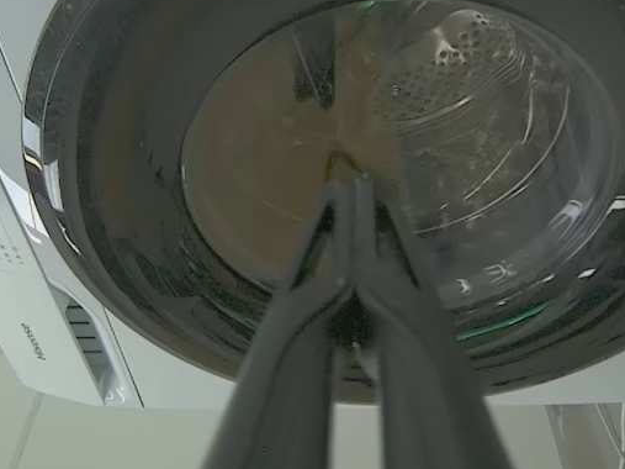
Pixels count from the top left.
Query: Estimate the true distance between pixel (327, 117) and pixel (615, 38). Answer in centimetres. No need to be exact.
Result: 20cm or so.
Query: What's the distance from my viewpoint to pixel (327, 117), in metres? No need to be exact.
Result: I'd say 0.44m.
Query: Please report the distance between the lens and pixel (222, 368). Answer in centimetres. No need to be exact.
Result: Looks like 55cm.
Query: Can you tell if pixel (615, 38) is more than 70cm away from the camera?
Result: no
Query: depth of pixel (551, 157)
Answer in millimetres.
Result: Maybe 447mm.
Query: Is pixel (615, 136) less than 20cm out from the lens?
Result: no
